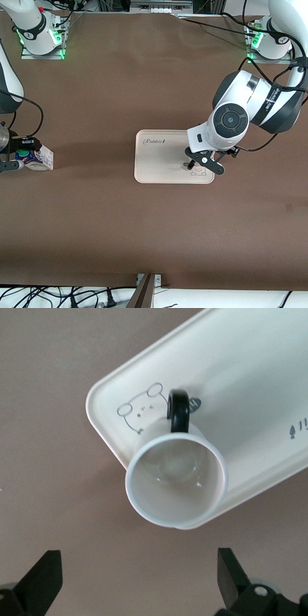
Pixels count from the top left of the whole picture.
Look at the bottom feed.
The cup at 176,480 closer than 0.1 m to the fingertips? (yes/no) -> no
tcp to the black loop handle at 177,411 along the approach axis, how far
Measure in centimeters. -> About 7.9 cm.
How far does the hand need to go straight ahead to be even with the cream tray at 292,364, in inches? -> 5.6 in along the approach axis.
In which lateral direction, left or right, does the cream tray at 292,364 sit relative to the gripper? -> Pretty sure it's right.
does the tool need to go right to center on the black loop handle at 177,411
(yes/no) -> yes
